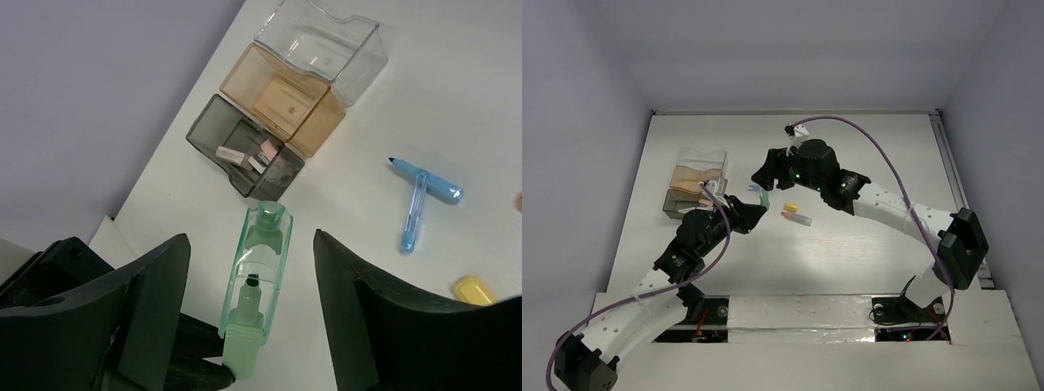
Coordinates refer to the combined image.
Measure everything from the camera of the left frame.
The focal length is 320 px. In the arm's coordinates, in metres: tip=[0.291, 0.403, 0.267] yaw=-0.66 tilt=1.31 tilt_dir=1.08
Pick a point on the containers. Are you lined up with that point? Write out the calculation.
Containers: pixel (281, 106)
Spot straight below the gripper: (277, 248)
Offset right in the picture: about -0.102 m
Offset up in the picture: about 0.260 m
Picture right, in the arm's axes = (cos(yaw), sin(yaw)) = (cos(-0.66), sin(-0.66)) = (0.790, -0.613)
Picture up, in the arm's axes = (-sin(yaw), cos(yaw)) = (0.613, 0.790)
Move = offset right * picture right + offset up * picture up = -0.102 * (0.790, -0.613) + 0.260 * (0.613, 0.790) = (0.079, 0.268) m
Target = tip + move = (0.291, 0.403) + (0.079, 0.268) = (0.370, 0.671) m
Distance to move = sqrt(0.079^2 + 0.268^2) = 0.279 m
Lined up (within 0.02 m)? 0.279 >= 0.02, so no
